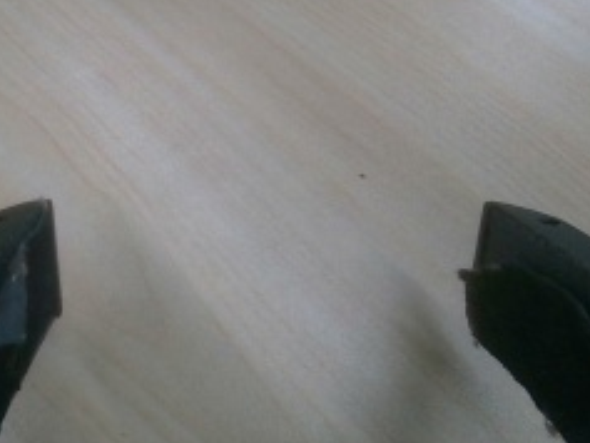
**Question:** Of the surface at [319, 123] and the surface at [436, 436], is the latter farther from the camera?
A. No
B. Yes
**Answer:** A. No

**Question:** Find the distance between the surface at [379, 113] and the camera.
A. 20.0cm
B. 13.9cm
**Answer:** B. 13.9cm

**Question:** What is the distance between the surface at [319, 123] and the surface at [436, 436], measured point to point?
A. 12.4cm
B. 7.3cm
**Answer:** B. 7.3cm

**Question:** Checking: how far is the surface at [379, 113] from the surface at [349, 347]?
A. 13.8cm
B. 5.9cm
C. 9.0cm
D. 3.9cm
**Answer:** B. 5.9cm

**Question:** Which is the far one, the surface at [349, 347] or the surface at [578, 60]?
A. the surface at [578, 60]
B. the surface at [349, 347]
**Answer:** A. the surface at [578, 60]

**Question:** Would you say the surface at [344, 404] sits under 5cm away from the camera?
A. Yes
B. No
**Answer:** B. No

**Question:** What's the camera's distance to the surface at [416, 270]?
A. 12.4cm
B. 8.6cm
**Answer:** A. 12.4cm

